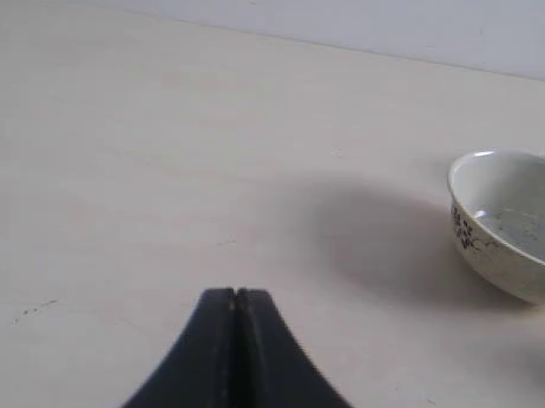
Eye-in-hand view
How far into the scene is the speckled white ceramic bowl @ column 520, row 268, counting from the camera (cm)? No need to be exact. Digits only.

33

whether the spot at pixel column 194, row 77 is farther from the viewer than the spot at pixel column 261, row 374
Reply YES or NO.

YES

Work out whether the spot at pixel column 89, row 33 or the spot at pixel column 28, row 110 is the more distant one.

spot at pixel column 89, row 33

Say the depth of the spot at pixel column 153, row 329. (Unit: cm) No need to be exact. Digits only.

32

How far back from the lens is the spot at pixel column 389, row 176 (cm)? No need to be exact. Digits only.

47

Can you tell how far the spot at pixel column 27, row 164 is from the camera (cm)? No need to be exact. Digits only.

41

